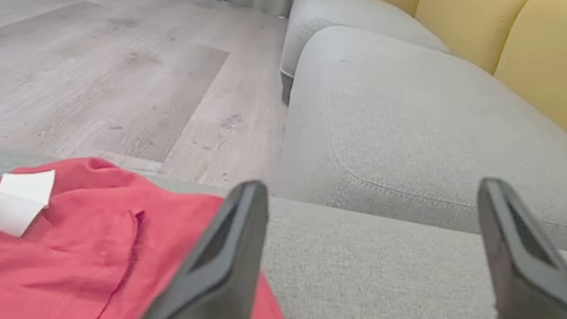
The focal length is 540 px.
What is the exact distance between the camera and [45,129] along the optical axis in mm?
1302

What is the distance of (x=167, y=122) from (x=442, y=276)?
1236 millimetres

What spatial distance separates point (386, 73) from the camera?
1033mm

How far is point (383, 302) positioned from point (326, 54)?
947 millimetres

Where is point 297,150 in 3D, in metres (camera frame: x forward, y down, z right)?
(0.869, -0.014, 0.025)

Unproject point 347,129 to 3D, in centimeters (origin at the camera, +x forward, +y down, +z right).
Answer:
(74.0, -4.1, 9.0)

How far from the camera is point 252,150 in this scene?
146.3cm

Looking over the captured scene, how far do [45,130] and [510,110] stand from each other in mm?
1026

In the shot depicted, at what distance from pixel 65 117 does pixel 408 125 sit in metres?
0.95

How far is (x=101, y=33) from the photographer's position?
84.80 inches

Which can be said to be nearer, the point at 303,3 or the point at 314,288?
the point at 314,288

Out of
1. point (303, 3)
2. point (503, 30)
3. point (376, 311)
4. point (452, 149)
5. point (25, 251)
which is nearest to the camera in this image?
point (25, 251)

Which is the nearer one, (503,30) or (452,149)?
(452,149)

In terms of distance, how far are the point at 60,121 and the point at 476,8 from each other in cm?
138.0

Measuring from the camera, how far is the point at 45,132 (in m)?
1.29

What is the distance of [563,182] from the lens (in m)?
0.70

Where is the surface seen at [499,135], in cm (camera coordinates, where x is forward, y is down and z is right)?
(80.3, -3.8, 34.0)

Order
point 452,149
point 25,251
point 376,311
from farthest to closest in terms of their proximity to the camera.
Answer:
1. point 452,149
2. point 376,311
3. point 25,251

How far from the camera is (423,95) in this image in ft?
3.02

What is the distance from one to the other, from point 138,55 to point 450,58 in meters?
1.13

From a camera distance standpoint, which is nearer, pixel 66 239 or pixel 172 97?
pixel 66 239

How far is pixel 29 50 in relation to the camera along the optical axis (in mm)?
1789

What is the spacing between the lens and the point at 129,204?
0.29 metres
